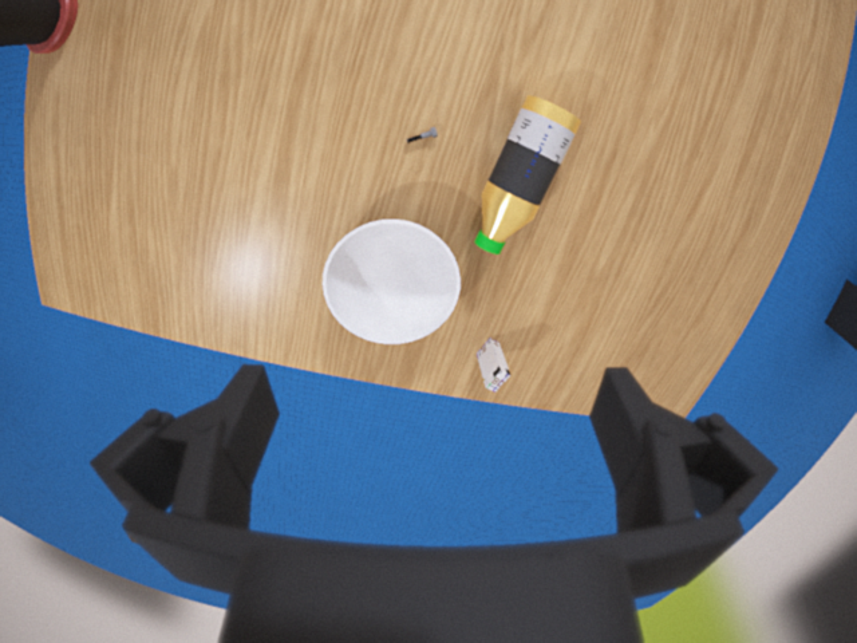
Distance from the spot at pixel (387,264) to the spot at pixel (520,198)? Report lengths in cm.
16.5
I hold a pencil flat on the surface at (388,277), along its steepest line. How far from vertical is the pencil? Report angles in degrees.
90
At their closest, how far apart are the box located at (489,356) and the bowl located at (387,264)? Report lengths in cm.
8.5
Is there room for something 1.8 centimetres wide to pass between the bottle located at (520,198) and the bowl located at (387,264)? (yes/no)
yes
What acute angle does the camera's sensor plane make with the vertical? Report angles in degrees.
58
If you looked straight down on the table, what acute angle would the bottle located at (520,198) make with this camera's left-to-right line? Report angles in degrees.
68
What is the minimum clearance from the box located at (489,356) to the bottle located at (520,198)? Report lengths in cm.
12.7
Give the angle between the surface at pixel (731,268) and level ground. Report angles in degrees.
0
